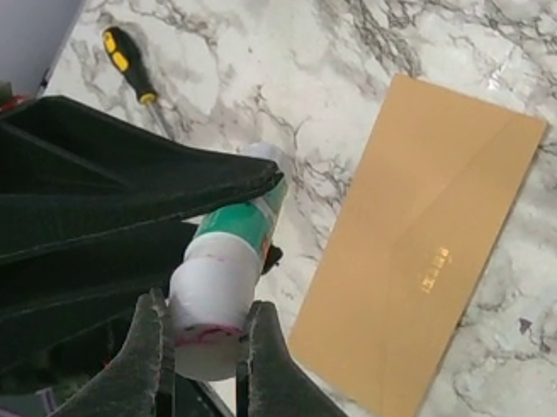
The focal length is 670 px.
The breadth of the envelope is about 4.3 in.
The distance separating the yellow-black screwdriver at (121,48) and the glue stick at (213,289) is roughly 20.0 in.
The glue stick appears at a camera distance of 5.7 in.
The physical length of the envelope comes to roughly 8.6 in.
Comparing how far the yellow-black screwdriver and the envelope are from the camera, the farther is the yellow-black screwdriver.
